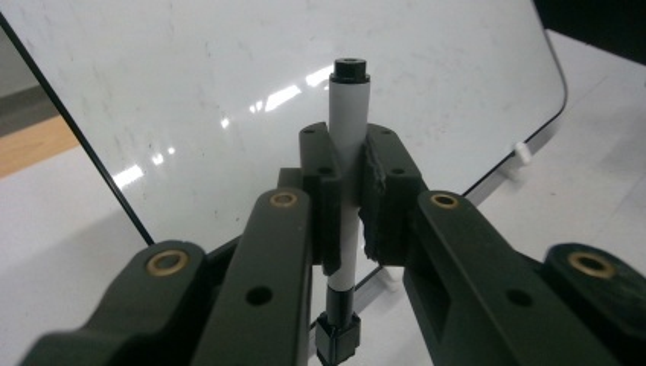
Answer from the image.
need distance the marker at column 349, row 130 to the spot at pixel column 34, row 336
I need it in inches. Leave out the unit.
Answer:
10.6
Depth reading at the spot at pixel column 599, row 145? I need it in inches. Leave out the unit.
Answer:
13.6
Which one is farther, camera-wise: the marker at column 349, row 130 or the spot at pixel column 194, row 192?
Answer:
spot at pixel column 194, row 192
How far from the camera would you say the spot at pixel column 169, row 73 is? I need it in inches. Leave out the unit.
Answer:
7.2
